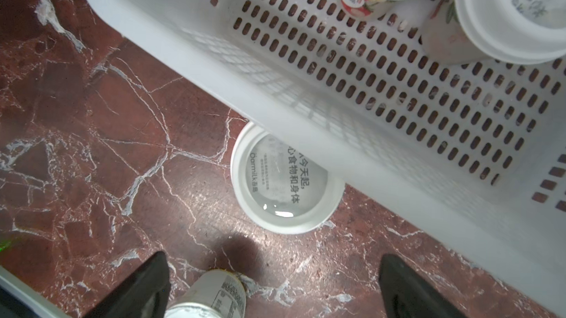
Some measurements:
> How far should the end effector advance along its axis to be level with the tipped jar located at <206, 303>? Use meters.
0.038 metres
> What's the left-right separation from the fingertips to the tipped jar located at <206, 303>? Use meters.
0.049 metres left
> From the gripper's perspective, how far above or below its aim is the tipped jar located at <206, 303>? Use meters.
0.092 metres down
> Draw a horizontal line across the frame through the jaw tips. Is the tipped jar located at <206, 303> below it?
yes
